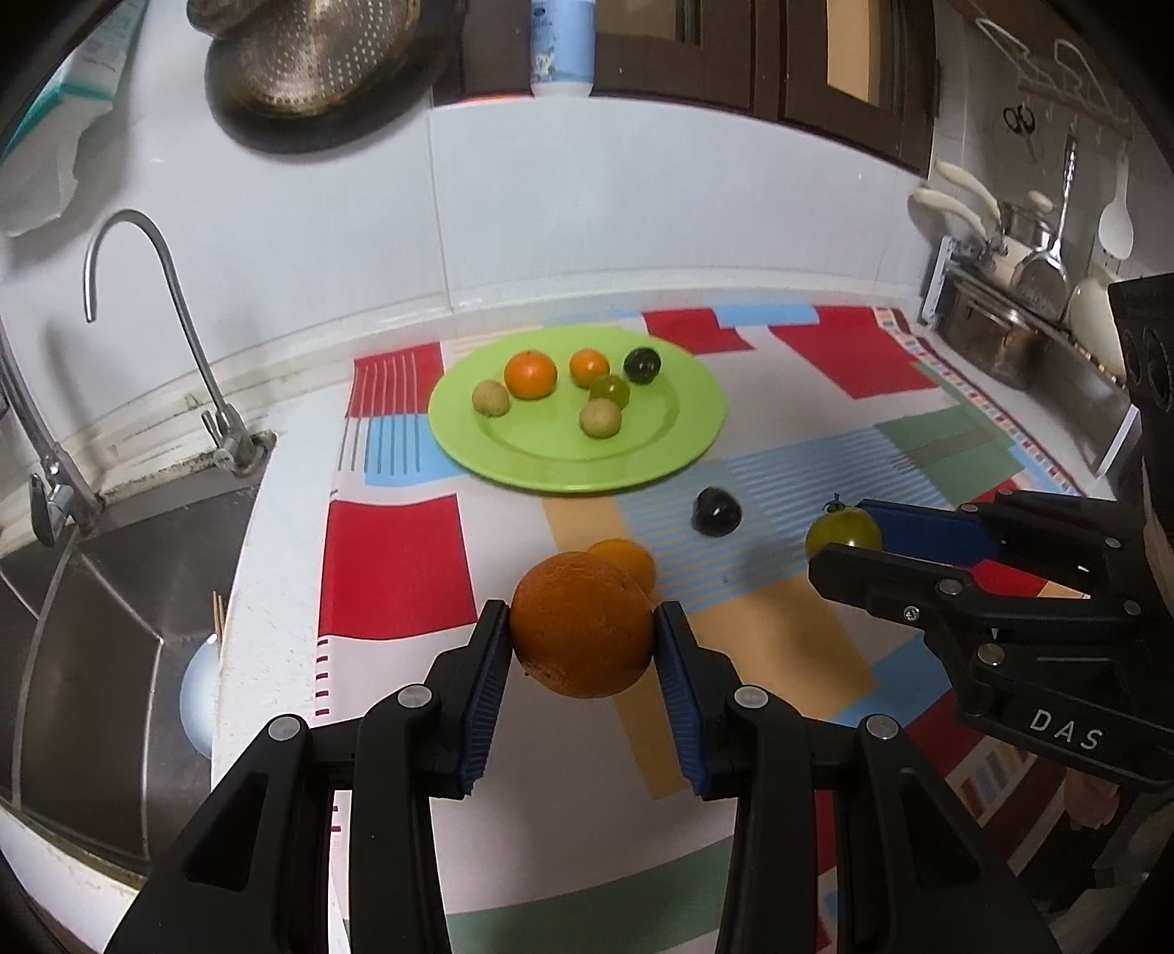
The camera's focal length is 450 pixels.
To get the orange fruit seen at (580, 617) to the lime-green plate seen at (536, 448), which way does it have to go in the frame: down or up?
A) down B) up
B) up
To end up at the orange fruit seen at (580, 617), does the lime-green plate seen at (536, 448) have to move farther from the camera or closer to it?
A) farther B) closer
B) closer
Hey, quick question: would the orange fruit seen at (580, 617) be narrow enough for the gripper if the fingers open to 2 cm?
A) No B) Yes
A) No
